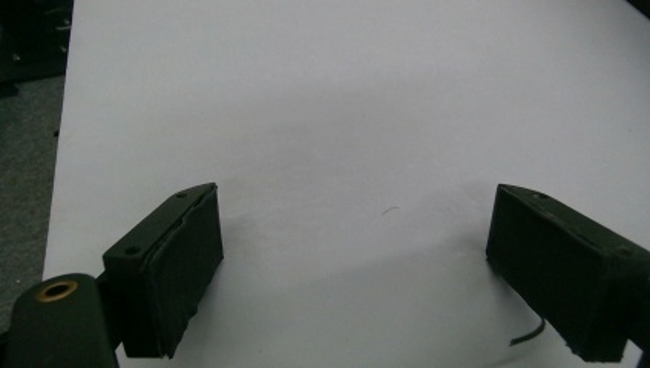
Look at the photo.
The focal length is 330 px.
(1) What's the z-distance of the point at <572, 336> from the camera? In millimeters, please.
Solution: 65
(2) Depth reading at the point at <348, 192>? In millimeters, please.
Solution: 111
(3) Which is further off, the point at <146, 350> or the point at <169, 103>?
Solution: point at <169, 103>
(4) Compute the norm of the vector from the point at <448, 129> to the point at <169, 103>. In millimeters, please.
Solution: 107
